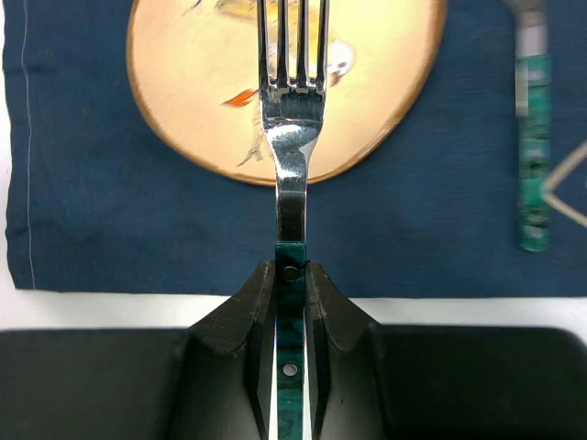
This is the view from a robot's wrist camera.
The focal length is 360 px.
[request] Looking at this photo, is the spoon @ (532, 148) farther from the camera than the fork @ (292, 110)?
[reply] yes
[request] How far apart, point to point, are the fork @ (292, 110) and the point at (183, 96) in centimetres?
[reply] ~14.6cm
[request] Check whether the distance from the camera to the point at (215, 162) is below 9.9cm.
[reply] no
[request] How far away from the viewer does the point at (263, 419) sit in centimetres?
[reply] ~8.6cm
[request] So how far is the point at (462, 117) from the spoon @ (532, 148) in centimetres?
[reply] ~4.3cm
[request] From the camera's point of view, is the point at (300, 254) or the point at (462, 117) farther away?
[reply] the point at (462, 117)
[request] What's the spatial distance between the point at (300, 254) and the point at (296, 268) in centimetres?
[reply] ~0.5cm
[request] Estimate the distance from the camera to the point at (183, 96). Measure in centimetres.
[reply] ~24.8cm
